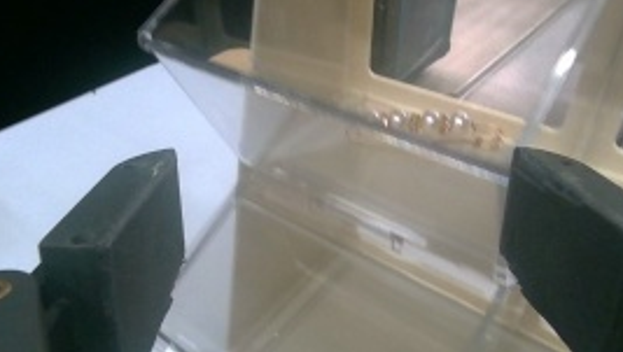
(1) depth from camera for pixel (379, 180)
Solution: 16 centimeters
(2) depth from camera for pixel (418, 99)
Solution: 28 centimeters
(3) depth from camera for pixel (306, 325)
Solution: 32 centimeters
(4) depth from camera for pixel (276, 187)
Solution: 25 centimeters
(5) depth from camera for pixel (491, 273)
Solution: 18 centimeters
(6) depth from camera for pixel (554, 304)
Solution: 9 centimeters
